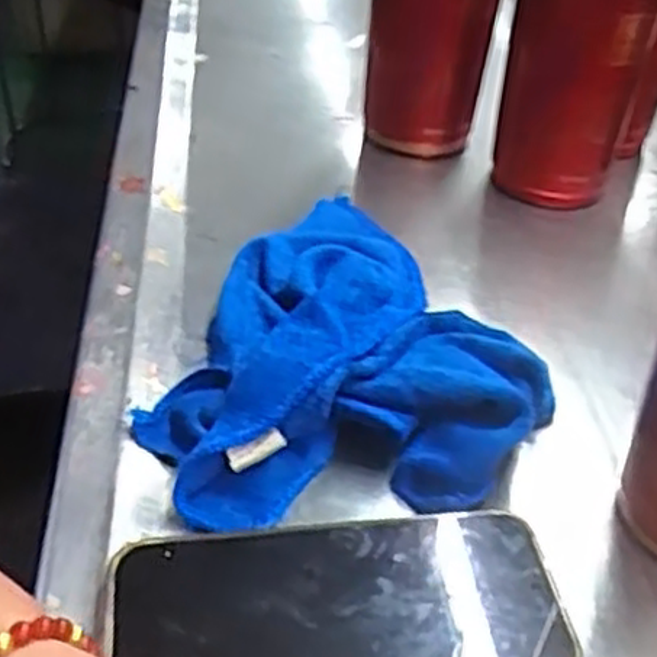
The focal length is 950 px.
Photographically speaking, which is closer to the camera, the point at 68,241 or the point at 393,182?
the point at 393,182

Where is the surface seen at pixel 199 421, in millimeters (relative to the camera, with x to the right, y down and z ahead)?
(-54, 39, 406)

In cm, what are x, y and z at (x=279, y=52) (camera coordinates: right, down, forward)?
(-7.3, -41.1, 142.0)

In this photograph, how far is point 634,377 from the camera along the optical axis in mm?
451

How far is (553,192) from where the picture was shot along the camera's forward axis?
0.582 m

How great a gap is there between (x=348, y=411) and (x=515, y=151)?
0.858 ft

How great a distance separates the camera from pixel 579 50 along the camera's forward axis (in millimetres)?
554

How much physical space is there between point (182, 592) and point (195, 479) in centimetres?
5.1

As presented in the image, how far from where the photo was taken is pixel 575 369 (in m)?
0.472

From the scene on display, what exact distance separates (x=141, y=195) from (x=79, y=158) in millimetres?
1355

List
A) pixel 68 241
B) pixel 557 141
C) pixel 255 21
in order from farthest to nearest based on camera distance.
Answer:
pixel 68 241 > pixel 255 21 > pixel 557 141

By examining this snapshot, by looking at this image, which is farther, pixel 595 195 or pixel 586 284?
pixel 595 195

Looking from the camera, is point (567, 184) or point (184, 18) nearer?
point (567, 184)

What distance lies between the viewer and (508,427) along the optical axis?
1.264 feet

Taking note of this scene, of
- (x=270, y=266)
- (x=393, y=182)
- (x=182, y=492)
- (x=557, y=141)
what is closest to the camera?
(x=182, y=492)

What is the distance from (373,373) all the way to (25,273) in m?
1.167

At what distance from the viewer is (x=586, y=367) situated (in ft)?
1.544

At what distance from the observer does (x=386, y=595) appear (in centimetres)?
34.4

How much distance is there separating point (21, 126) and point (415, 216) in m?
1.462

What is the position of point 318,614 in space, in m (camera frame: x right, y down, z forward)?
(-0.003, 0.100, 0.336)

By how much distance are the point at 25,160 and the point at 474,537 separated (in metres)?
1.686

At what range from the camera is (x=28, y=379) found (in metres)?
1.279

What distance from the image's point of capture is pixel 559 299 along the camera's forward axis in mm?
530
